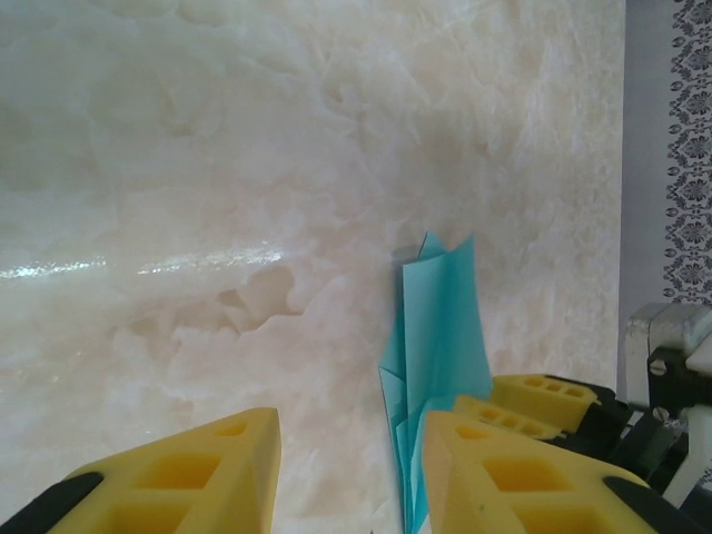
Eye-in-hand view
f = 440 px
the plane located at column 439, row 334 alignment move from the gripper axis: right 6.0 centimeters, down 9.8 centimeters
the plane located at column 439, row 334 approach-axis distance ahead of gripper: 18.1 centimeters
